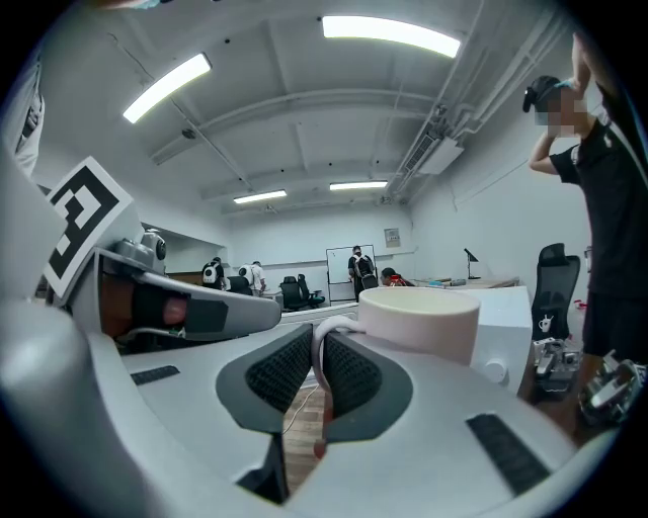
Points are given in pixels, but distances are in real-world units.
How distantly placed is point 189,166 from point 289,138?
2.28m

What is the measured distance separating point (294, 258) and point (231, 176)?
8.835 ft

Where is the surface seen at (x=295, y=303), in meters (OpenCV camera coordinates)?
(-0.657, 1.183, 3.639)

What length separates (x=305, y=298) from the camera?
3.90 meters

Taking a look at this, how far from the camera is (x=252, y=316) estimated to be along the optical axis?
98 mm

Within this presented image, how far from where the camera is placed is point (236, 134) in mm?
2025

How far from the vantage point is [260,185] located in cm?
330.6

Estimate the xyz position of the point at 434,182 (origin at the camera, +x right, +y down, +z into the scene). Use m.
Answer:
(2.609, -1.674, 2.879)

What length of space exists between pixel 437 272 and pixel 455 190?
1.84 metres

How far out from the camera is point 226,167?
2.79 m

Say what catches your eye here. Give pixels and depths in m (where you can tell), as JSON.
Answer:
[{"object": "cup", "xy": [420, 319], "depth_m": 0.063}, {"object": "thin handle", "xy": [316, 354]}]

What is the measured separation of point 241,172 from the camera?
297.2cm

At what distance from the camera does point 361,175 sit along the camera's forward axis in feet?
10.46

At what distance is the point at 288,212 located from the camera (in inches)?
176.96

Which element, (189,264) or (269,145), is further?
(189,264)

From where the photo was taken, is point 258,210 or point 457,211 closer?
point 457,211

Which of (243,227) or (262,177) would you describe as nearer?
(262,177)

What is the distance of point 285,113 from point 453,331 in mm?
2736
